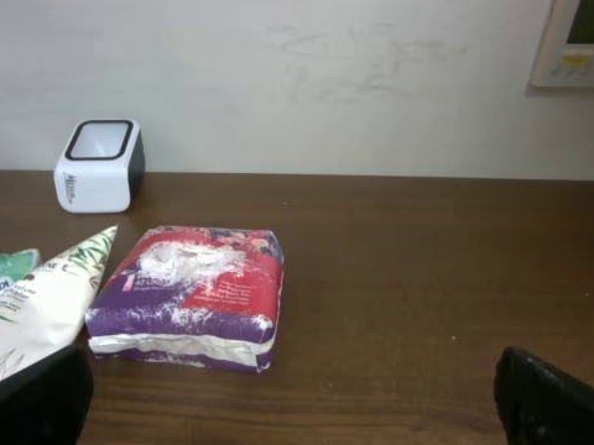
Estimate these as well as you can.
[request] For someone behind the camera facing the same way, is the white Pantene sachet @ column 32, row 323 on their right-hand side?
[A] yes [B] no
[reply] B
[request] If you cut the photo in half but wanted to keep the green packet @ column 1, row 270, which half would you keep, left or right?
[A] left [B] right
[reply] A
